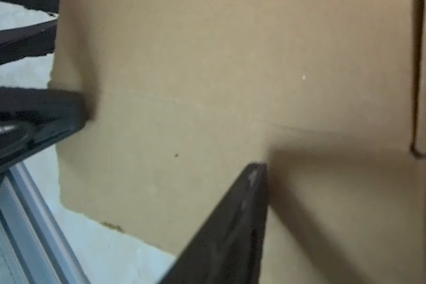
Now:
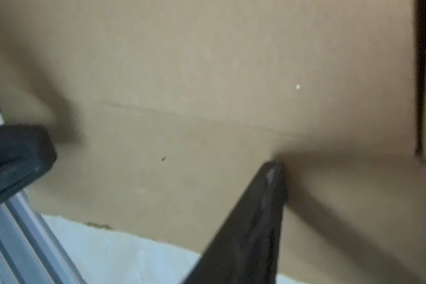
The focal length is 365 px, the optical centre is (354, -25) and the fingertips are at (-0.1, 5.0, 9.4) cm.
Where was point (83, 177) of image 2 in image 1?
[106, 172]
